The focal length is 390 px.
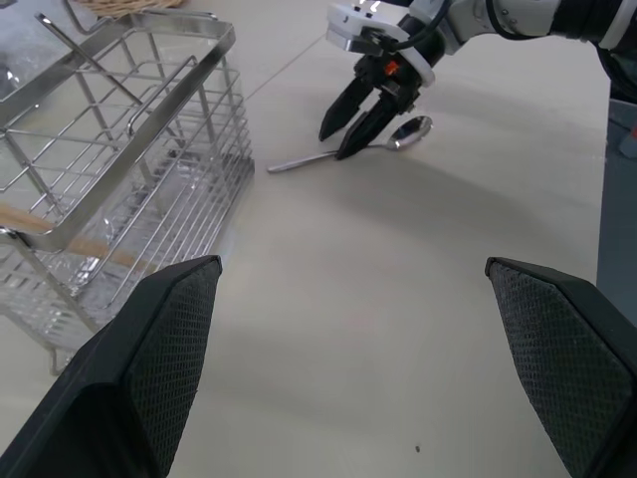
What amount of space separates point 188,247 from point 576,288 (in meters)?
0.247

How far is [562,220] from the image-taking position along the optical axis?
0.327 meters

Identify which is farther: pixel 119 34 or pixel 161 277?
pixel 119 34

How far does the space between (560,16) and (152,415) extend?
35.9cm

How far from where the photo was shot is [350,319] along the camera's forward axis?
10.44 inches

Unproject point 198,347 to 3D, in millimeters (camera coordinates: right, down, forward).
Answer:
(-25, 23, 84)

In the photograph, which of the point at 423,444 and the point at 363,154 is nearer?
the point at 423,444

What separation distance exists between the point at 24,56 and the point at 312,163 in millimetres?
342

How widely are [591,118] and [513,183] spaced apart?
0.165m

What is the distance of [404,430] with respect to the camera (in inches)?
8.54

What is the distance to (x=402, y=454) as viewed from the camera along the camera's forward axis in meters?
0.209

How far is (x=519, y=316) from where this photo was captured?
88mm

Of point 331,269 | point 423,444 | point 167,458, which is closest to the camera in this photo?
point 167,458

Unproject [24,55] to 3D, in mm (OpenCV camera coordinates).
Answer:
(-319, -202, 424)

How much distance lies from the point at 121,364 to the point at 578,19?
0.361 meters

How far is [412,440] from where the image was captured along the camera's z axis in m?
0.213

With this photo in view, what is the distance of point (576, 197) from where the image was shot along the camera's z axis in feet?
1.133

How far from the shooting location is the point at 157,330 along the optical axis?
65mm

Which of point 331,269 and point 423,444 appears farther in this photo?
point 331,269

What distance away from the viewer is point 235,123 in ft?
0.986

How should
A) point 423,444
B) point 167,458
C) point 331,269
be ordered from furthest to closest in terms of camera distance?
point 331,269, point 423,444, point 167,458

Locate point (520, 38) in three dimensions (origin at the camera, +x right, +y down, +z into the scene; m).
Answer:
(0.164, -0.164, 0.315)

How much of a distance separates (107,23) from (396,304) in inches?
10.46
